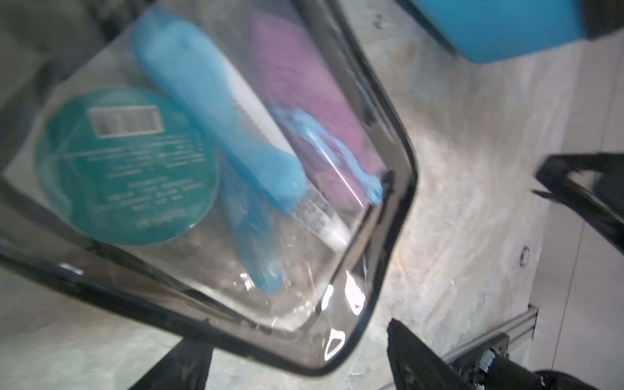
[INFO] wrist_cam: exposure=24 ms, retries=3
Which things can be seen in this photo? A see-through container with a dark rim, a round labelled item, light blue and white items, a purple item with a blue cord, a blue object, black gripper parts and a mottled surface are in view.
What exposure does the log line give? 24 ms
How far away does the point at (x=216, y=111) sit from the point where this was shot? 104 mm
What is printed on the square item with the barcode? The item with the barcode is round rather than square, and its other print is too blurry to read.
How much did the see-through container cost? The photo can't show what the container cost, so I can't tell.
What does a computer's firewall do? It filters network traffic, allowing or blocking connections according to set rules.
